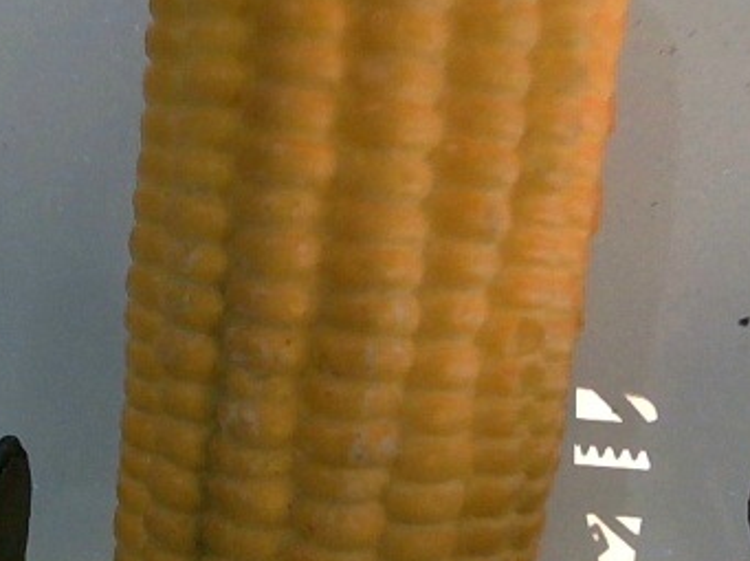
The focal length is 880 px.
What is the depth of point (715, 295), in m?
0.121
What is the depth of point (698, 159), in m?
0.119
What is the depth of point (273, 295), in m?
0.074
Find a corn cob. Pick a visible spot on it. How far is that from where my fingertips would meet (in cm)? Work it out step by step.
Where the fingertips would meet: pixel (386, 475), depth ≈ 10.0 cm
Corn cob: pixel (364, 181), depth ≈ 7.3 cm
Forward = object depth − fingertip depth = 7.3 − 10.0 = -2.7 cm
Right of the fingertips ≈ -0.4 cm
Down from the fingertips ≈ -3.1 cm
Distance = √(forward² + right² + down²) = √((-2.7)² + (-0.4)² + (-3.1)²) = 4.1 cm
